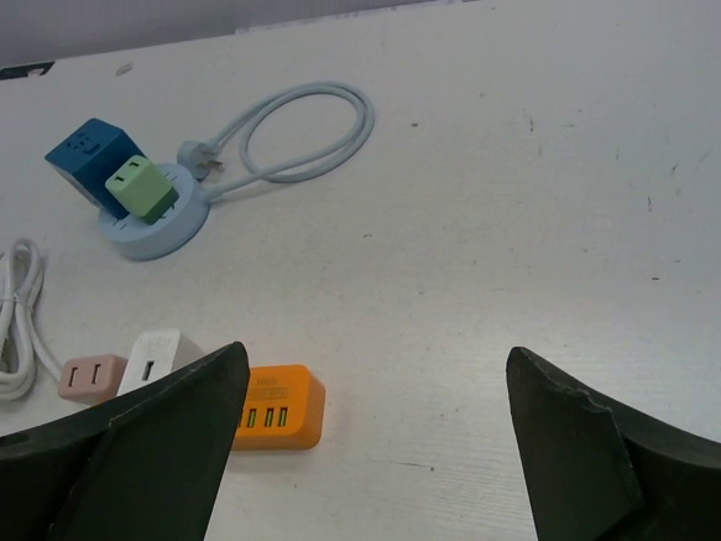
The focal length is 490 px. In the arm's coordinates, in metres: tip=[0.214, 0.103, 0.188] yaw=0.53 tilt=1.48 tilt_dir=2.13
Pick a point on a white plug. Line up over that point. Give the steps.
White plug: pixel (153, 357)
Spot straight below the gripper: (452, 489)
Offset right in the image ≈ -0.161 m
Offset up in the image ≈ 0.061 m
Image right, in the arm's axes = (cos(yaw), sin(yaw)) = (cos(0.53), sin(0.53)) = (0.863, 0.506)
Image up, in the arm's axes = (-sin(yaw), cos(yaw)) = (-0.506, 0.863)
Move = offset right * image right + offset up * image up = -0.161 * (0.863, 0.506) + 0.061 * (-0.506, 0.863) = (-0.170, -0.029) m
Target = tip + move = (0.214, 0.103) + (-0.170, -0.029) = (0.044, 0.074) m
Length of the move = sqrt((-0.170)^2 + (-0.029)^2) = 0.172 m
Lined up to begin with (within 0.02 m)? 0.172 >= 0.02, so no
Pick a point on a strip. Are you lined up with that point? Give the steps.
Strip: pixel (282, 410)
Spot straight below the gripper: (452, 489)
Offset right in the image ≈ -0.104 m
Offset up in the image ≈ 0.047 m
Image right, in the arm's axes = (cos(yaw), sin(yaw)) = (cos(0.53), sin(0.53)) = (0.863, 0.506)
Image up, in the arm's axes = (-sin(yaw), cos(yaw)) = (-0.506, 0.863)
Move = offset right * image right + offset up * image up = -0.104 * (0.863, 0.506) + 0.047 * (-0.506, 0.863) = (-0.114, -0.012) m
Target = tip + move = (0.214, 0.103) + (-0.114, -0.012) = (0.100, 0.091) m
Length of the move = sqrt((-0.114)^2 + (-0.012)^2) = 0.115 m
Lined up (within 0.02 m)? 0.115 >= 0.02, so no
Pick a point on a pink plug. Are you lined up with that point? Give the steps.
Pink plug: pixel (88, 374)
Spot straight below the gripper: (452, 489)
Offset right in the image ≈ -0.213 m
Offset up in the image ≈ 0.058 m
Image right, in the arm's axes = (cos(yaw), sin(yaw)) = (cos(0.53), sin(0.53)) = (0.863, 0.506)
Image up, in the arm's axes = (-sin(yaw), cos(yaw)) = (-0.506, 0.863)
Move = offset right * image right + offset up * image up = -0.213 * (0.863, 0.506) + 0.058 * (-0.506, 0.863) = (-0.213, -0.058) m
Target = tip + move = (0.214, 0.103) + (-0.213, -0.058) = (0.001, 0.045) m
Length of the move = sqrt((-0.213)^2 + (-0.058)^2) = 0.221 m
Lined up (within 0.02 m)? 0.221 >= 0.02, so no
